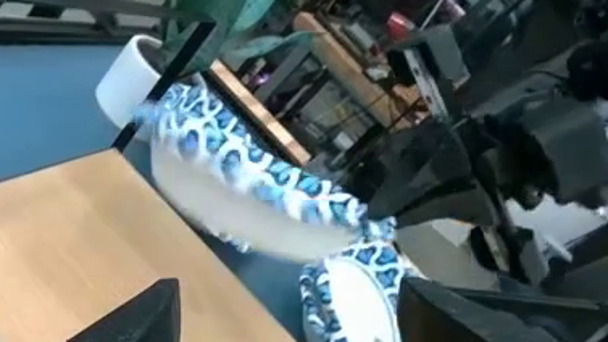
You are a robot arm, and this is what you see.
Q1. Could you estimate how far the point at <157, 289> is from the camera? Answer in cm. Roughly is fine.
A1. About 10 cm.

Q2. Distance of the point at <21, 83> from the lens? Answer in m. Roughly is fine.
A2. About 0.50 m.

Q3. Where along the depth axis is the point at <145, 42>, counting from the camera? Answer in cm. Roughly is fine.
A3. Looks like 59 cm.

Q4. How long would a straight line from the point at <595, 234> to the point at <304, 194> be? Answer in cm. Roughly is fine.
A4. Somewhere around 416 cm.

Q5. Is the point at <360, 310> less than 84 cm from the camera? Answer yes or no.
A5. Yes

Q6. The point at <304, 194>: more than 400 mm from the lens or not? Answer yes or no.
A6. No

